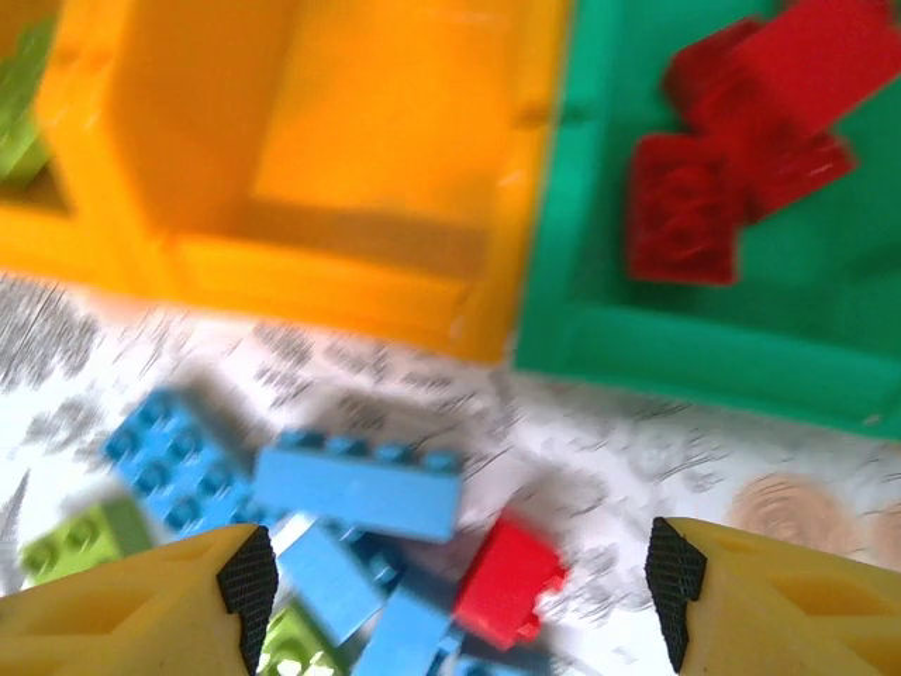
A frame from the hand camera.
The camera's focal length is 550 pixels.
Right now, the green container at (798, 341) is 11.2 cm from the gripper tips.
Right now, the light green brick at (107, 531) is 15.3 cm from the gripper tips.
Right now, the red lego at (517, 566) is 7.5 cm from the gripper tips.
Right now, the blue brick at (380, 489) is 7.7 cm from the gripper tips.
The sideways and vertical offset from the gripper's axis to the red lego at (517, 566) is 1.7 cm to the right and 5.6 cm down.
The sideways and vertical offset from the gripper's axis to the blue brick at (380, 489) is 2.3 cm to the left and 4.0 cm down.
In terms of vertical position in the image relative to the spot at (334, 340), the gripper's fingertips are further down.
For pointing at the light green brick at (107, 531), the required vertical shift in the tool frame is down.
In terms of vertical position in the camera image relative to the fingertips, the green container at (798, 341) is further up.
